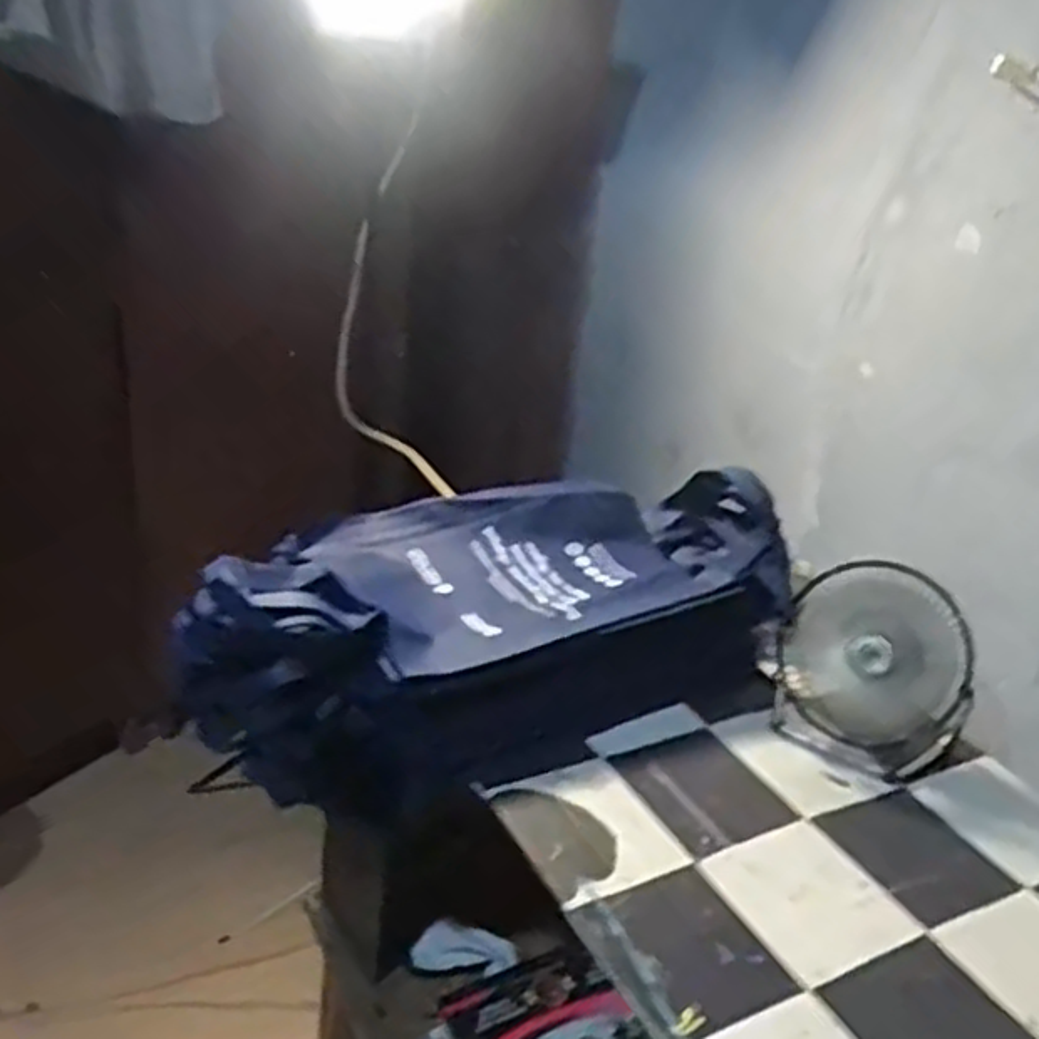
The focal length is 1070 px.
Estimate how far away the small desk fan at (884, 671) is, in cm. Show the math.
Edges: (889, 560), (889, 783)
Physical span: about 21.9 cm
Apparent span = 783 - 560 = 223 px
Depth = focal length * physical span / apparent span = 1070 * 21.9 / 223 = 105.1 cm
